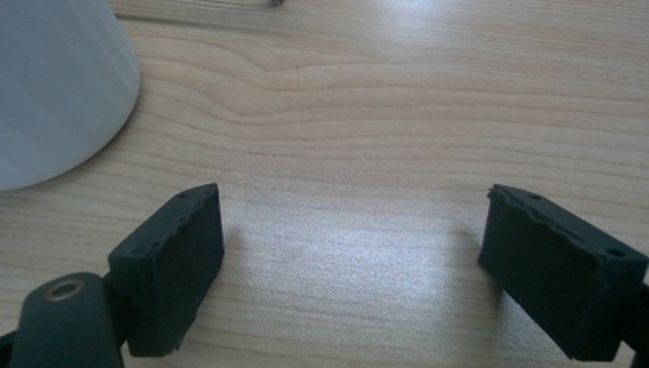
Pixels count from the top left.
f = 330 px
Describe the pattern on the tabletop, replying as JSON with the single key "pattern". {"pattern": "wavy wood grain"}
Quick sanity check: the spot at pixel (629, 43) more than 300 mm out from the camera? No.
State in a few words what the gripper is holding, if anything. Nothing; it's open and empty.
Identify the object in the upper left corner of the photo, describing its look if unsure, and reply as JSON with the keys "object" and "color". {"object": "smooth, rounded container, possibly a cup", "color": "white or light grey"}
